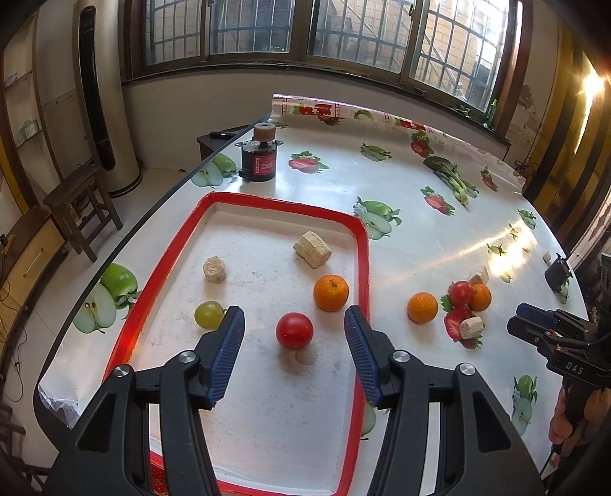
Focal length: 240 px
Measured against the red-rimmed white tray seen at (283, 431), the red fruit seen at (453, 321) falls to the right in the image.
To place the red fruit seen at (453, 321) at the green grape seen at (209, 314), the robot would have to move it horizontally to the left in the image.
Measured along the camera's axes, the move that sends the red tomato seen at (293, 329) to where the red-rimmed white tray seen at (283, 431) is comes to 1 cm to the left, 8 cm down and 4 cm back.
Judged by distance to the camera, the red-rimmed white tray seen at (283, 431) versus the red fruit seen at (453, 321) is closer.
